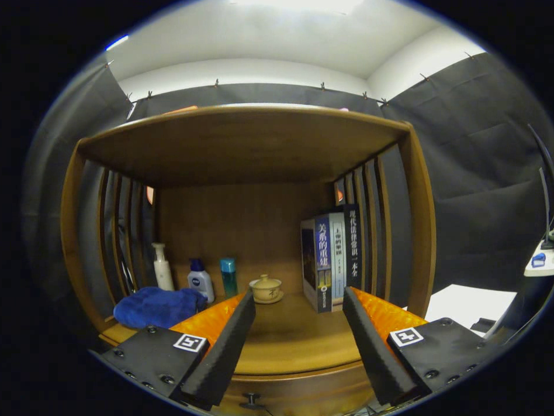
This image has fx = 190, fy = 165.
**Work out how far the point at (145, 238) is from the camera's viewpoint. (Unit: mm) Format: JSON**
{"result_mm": 436}

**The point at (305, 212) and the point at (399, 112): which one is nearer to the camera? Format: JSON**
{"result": "point at (305, 212)"}

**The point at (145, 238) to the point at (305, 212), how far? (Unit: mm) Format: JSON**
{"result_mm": 481}

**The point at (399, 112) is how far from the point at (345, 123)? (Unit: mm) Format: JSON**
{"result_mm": 1373}

